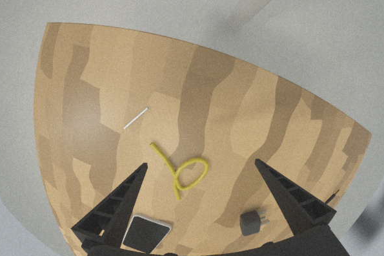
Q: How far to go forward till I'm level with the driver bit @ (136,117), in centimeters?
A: 6 centimeters
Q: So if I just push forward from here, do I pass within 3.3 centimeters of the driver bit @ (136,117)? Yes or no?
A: No
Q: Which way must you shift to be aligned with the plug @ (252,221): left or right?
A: Right
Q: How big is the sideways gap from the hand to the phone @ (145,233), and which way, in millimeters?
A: Left: 93 millimeters
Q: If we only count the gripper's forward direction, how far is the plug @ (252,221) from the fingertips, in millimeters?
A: 35 millimeters
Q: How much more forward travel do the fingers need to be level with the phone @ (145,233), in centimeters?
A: 6 centimeters
